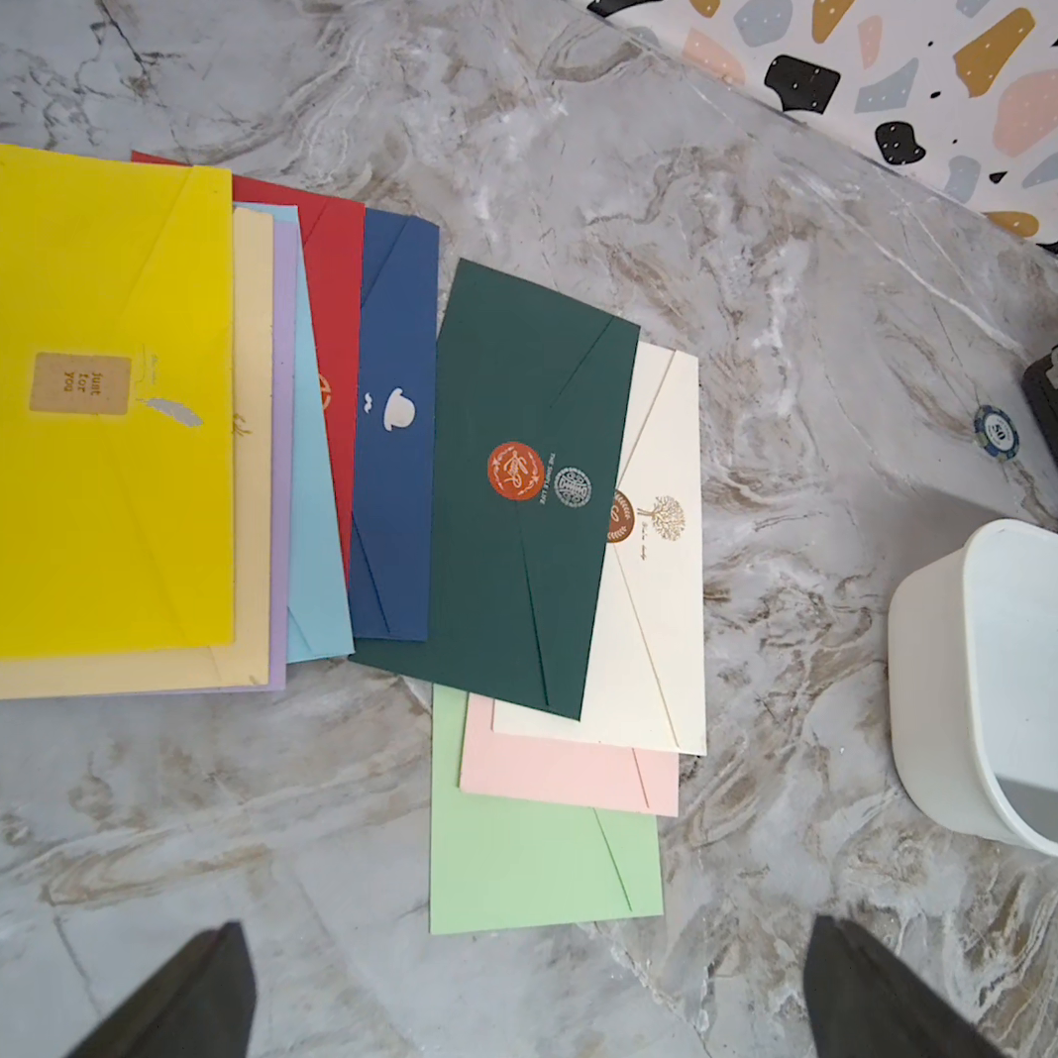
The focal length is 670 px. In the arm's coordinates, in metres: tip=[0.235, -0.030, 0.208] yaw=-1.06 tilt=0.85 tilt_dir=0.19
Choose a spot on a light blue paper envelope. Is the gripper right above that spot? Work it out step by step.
Light blue paper envelope: at (320, 599)
Where the gripper would land: (367, 862)
Error right in the picture ≈ -0.028 m
Error up in the picture ≈ 0.099 m
Picture right, in the arm's axes = (cos(yaw), sin(yaw)) = (cos(-1.06), sin(-1.06)) = (0.489, -0.872)
Picture up, in the arm's axes = (-sin(yaw), cos(yaw)) = (0.872, 0.489)
Move = error right × picture right + error up × picture up = -0.028 × (0.489, -0.872) + 0.099 × (0.872, 0.489) = (0.073, 0.073) m
New position = tip + move = (0.235, -0.030) + (0.073, 0.073) = (0.308, 0.043) m
Distance to move = √(0.073² + 0.073²) = 0.103 m
Lined up (within 0.02 m)? 0.103 ≥ 0.02, so no
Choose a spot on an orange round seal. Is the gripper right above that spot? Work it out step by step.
Orange round seal: at (518, 468)
Where the gripper would land: (367, 862)
Error right in the picture ≈ 0.064 m
Error up in the picture ≈ 0.175 m
Picture right, in the arm's axes = (cos(yaw), sin(yaw)) = (cos(-1.06), sin(-1.06)) = (0.489, -0.872)
Picture up, in the arm's axes = (-sin(yaw), cos(yaw)) = (0.872, 0.489)
Move = error right × picture right + error up × picture up = 0.064 × (0.489, -0.872) + 0.175 × (0.872, 0.489) = (0.184, 0.030) m
New position = tip + move = (0.235, -0.030) + (0.184, 0.030) = (0.419, 0.000) m
Distance to move = √(0.184² + 0.030²) = 0.186 m
Lined up (within 0.02 m)? 0.186 ≥ 0.02, so no
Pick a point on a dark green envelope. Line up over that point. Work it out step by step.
Dark green envelope: at (532, 352)
Where the gripper would land: (367, 862)
Error right in the picture ≈ 0.071 m
Error up in the picture ≈ 0.242 m
Picture right, in the arm's axes = (cos(yaw), sin(yaw)) = (cos(-1.06), sin(-1.06)) = (0.489, -0.872)
Picture up, in the arm's axes = (-sin(yaw), cos(yaw)) = (0.872, 0.489)
Move = error right × picture right + error up × picture up = 0.071 × (0.489, -0.872) + 0.242 × (0.872, 0.489) = (0.246, 0.056) m
New position = tip + move = (0.235, -0.030) + (0.246, 0.056) = (0.481, 0.026) m
Distance to move = √(0.246² + 0.056²) = 0.252 m
Lined up already (within 0.02 m)? 0.252 ≥ 0.02, so no
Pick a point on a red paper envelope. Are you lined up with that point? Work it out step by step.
Red paper envelope: at (327, 216)
Where the gripper would land: (367, 862)
Error right in the picture ≈ -0.042 m
Error up in the picture ≈ 0.293 m
Picture right, in the arm's axes = (cos(yaw), sin(yaw)) = (cos(-1.06), sin(-1.06)) = (0.489, -0.872)
Picture up, in the arm's axes = (-sin(yaw), cos(yaw)) = (0.872, 0.489)
Move = error right × picture right + error up × picture up = -0.042 × (0.489, -0.872) + 0.293 × (0.872, 0.489) = (0.235, 0.180) m
New position = tip + move = (0.235, -0.030) + (0.235, 0.180) = (0.470, 0.150) m
Distance to move = √(0.235² + 0.180²) = 0.296 m
Lined up (within 0.02 m)? 0.296 ≥ 0.02, so no
